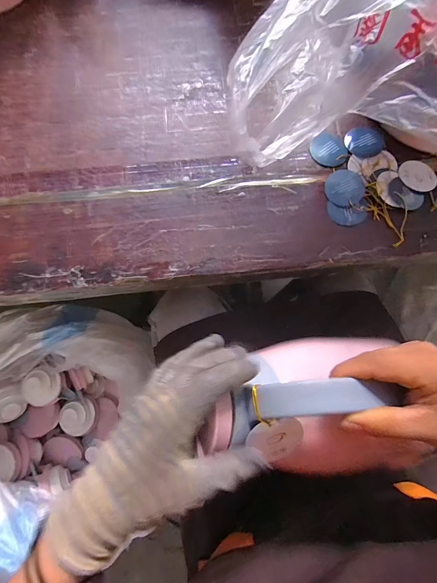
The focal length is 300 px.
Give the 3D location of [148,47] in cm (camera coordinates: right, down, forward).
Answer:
(-10.7, -37.3, 46.1)

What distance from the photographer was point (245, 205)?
405 mm

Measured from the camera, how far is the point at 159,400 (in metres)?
0.219

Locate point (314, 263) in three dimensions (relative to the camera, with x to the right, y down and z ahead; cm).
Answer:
(12.5, -3.7, 39.4)

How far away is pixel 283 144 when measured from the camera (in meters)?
0.258

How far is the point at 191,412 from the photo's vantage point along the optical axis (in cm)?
20.8

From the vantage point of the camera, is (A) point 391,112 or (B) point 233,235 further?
(B) point 233,235

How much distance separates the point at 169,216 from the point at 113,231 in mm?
76

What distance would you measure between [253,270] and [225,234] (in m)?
0.060

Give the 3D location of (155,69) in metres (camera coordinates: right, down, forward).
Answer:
(-0.095, -0.334, 0.454)

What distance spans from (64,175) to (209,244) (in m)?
0.222

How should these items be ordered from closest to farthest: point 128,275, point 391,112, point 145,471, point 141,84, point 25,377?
point 145,471 < point 391,112 < point 128,275 < point 141,84 < point 25,377

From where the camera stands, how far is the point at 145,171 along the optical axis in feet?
1.347

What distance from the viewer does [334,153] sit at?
1.381 feet

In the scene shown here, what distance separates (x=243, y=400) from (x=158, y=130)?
382 millimetres

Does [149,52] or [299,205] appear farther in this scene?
[149,52]

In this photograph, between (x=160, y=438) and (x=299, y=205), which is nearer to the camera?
(x=160, y=438)

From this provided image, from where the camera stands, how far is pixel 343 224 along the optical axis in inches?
16.07

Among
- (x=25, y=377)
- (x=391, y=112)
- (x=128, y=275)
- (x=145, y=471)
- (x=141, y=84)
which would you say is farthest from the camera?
(x=25, y=377)

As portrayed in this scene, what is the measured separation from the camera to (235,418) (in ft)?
0.799

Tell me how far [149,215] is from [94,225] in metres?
0.073

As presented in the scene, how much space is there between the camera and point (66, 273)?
38.4 cm

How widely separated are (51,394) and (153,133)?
558 millimetres
